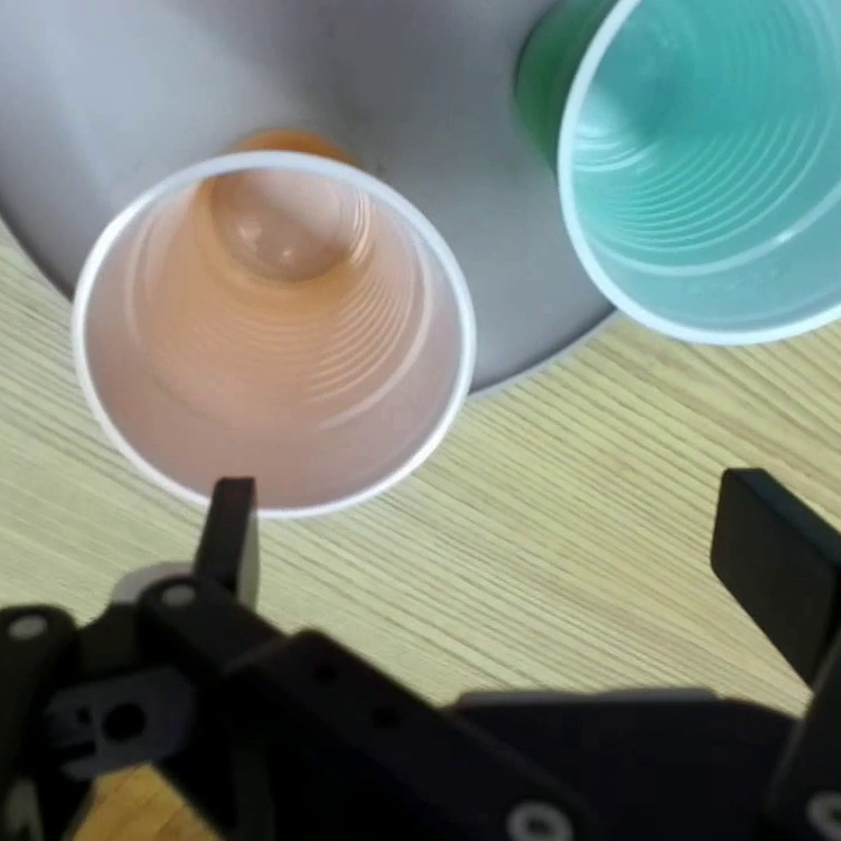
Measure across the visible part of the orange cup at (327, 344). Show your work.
Physical size ≈ 9.1 cm
Edges: (79, 286), (471, 379)
Size in pixels = √((471 − 79)² + (379 − 286)²) = 403 px
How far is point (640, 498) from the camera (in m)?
0.365
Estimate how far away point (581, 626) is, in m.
0.398
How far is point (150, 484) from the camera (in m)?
0.359
